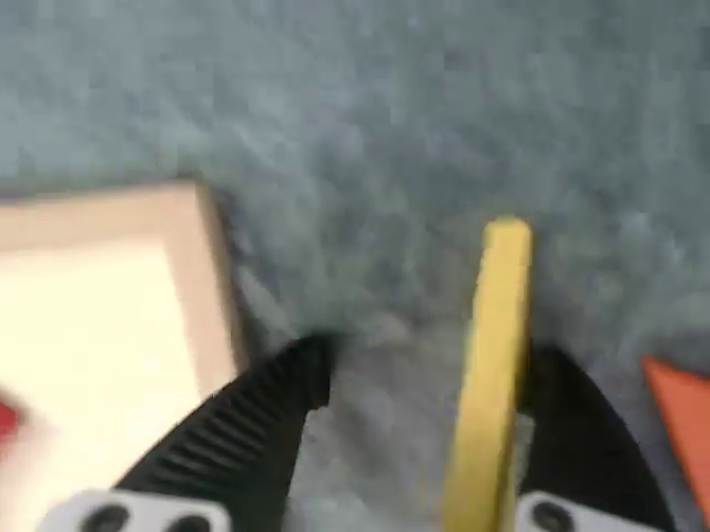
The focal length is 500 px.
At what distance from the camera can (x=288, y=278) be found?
0.380 feet

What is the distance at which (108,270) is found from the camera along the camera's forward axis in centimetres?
11.7

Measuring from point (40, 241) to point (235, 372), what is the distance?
0.168ft

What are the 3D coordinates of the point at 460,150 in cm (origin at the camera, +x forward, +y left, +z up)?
(10.5, -2.0, 2.4)

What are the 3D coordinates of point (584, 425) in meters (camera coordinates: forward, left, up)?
(0.091, -0.039, -0.029)

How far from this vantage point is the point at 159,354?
0.123 meters

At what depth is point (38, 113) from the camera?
0.109m

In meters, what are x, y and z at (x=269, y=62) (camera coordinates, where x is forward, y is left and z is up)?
(0.103, 0.020, 0.042)

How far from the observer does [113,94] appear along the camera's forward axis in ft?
0.350

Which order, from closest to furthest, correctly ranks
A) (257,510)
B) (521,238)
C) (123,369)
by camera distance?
(257,510)
(521,238)
(123,369)

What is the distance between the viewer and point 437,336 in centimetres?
11.8

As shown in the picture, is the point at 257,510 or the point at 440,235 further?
the point at 440,235

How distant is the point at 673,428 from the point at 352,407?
74mm

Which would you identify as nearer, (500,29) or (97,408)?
(500,29)

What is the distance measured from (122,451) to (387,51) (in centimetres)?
12.0

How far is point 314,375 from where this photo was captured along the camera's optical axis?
0.366 ft

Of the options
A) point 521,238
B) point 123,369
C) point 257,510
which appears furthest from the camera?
point 123,369

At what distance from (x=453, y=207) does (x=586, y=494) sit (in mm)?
59

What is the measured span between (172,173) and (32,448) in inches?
3.48

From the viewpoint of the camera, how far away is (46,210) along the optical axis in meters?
0.107

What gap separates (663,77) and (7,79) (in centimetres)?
13.6

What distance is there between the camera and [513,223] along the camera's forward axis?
106mm
